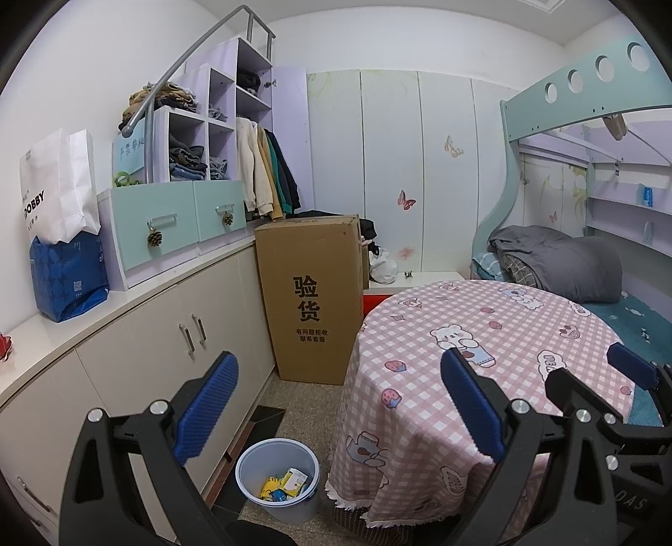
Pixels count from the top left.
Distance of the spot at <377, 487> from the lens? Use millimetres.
341
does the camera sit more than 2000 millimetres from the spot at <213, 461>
No
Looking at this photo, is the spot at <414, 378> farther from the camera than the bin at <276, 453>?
No
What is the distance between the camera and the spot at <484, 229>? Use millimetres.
1560
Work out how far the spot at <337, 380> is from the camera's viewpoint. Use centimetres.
127.6
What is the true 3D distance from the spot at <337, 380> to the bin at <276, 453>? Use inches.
24.7
